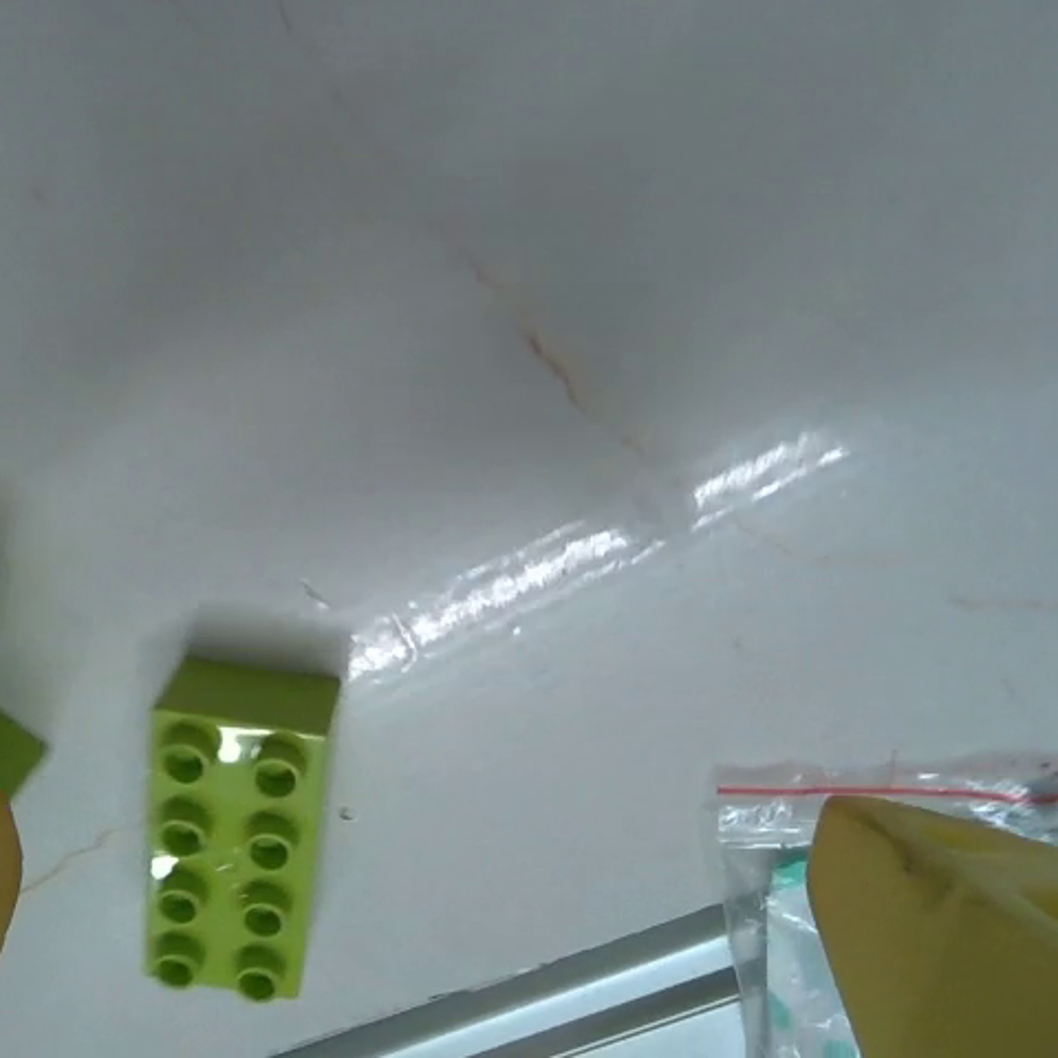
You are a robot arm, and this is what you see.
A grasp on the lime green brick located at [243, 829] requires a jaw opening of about 31 millimeters.
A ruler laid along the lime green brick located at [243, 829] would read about 65 millimeters.
